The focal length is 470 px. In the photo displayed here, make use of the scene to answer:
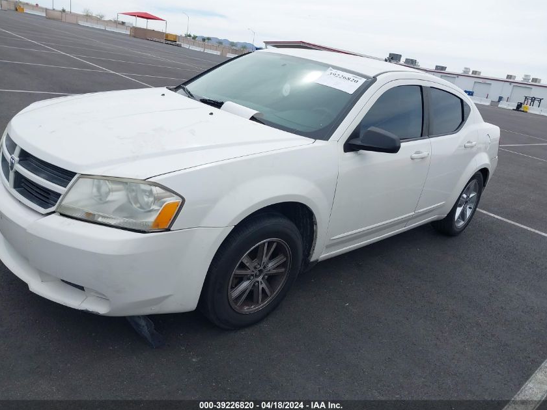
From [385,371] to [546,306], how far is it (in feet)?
6.40

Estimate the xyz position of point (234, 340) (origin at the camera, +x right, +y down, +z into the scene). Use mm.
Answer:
(-234, 820, 2851)

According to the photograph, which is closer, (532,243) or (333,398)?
(333,398)

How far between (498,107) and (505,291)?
4257cm

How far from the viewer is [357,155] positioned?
127 inches

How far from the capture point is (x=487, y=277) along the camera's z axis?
14.2ft

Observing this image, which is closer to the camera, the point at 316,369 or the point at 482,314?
the point at 316,369

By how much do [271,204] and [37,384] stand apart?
150 cm

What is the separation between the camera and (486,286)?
4.15 meters

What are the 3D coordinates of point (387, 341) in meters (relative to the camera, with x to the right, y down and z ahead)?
(0.75, 0.90, 3.11)

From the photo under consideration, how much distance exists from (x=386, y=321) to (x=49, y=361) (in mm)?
2155

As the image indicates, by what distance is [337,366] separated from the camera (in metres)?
2.78

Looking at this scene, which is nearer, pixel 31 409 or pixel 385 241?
pixel 31 409

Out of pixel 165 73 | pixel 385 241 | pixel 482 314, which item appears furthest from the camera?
pixel 165 73

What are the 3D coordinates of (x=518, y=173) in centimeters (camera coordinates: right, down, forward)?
(497, -64, 959)

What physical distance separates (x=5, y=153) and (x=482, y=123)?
4436 mm

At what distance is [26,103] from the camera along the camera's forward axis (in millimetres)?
8129

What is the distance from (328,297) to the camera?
3540 mm

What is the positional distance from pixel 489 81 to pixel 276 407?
6479 centimetres

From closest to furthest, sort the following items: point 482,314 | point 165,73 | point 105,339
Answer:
1. point 105,339
2. point 482,314
3. point 165,73

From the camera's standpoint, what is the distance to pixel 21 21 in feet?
131

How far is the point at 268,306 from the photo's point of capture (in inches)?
121

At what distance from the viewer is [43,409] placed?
2166mm
